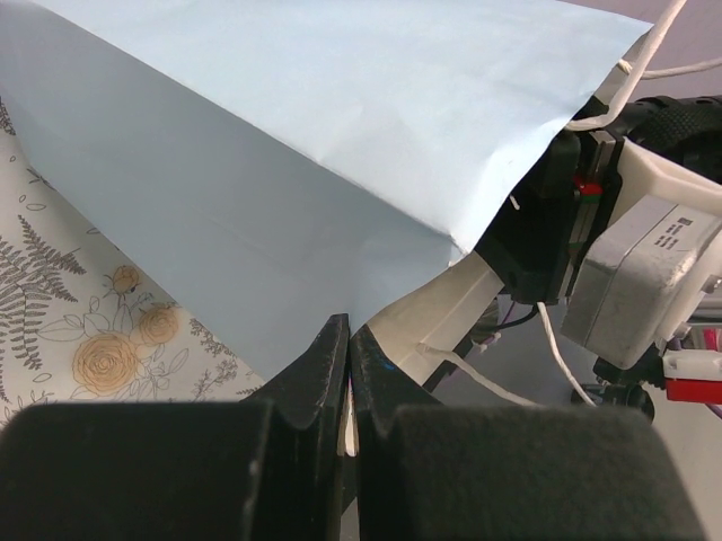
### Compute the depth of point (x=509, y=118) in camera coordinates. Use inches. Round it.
5 inches

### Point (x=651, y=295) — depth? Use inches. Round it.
5 inches

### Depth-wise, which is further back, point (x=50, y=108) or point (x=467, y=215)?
point (x=50, y=108)

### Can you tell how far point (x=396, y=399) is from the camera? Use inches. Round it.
3 inches

